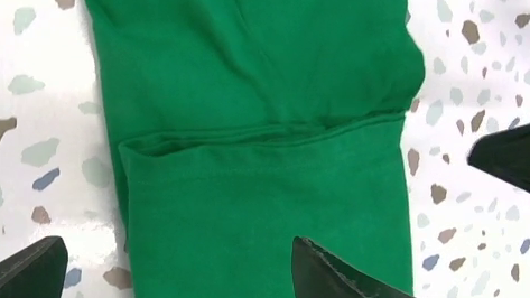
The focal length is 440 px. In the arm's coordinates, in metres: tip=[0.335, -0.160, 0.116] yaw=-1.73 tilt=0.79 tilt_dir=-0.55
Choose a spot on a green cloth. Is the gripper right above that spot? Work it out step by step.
Green cloth: at (262, 63)
Where the gripper would land: (119, 196)
Error right in the picture ≈ 0.084 m
Error up in the picture ≈ 0.075 m
Picture right, in the arm's axes = (cos(yaw), sin(yaw)) = (cos(-1.73), sin(-1.73)) = (-0.159, -0.987)
Picture up, in the arm's axes = (-sin(yaw), cos(yaw)) = (0.987, -0.159)
Move = error right * picture right + error up * picture up = 0.084 * (-0.159, -0.987) + 0.075 * (0.987, -0.159) = (0.061, -0.095) m
New position = tip + move = (0.335, -0.160) + (0.061, -0.095) = (0.396, -0.255) m
Distance to move = sqrt(0.061^2 + (-0.095)^2) = 0.113 m
Lined up (within 0.02 m)? 0.113 >= 0.02, so no
